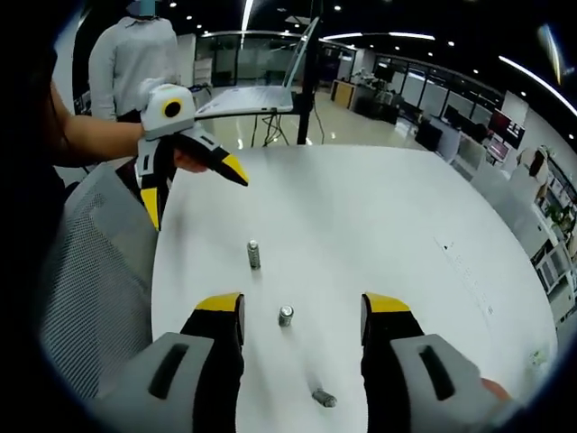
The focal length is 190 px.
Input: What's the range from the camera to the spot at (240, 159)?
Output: 52.2 centimeters.
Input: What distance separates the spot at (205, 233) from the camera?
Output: 31.9 centimeters.
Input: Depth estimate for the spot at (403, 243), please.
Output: 34.9 centimeters.
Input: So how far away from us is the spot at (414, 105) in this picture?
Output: 375.1 centimeters.
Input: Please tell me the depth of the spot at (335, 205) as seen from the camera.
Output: 41.3 centimeters.
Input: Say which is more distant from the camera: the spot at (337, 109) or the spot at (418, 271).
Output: The spot at (337, 109).
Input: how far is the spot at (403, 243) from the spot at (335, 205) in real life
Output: 17.0 centimeters.
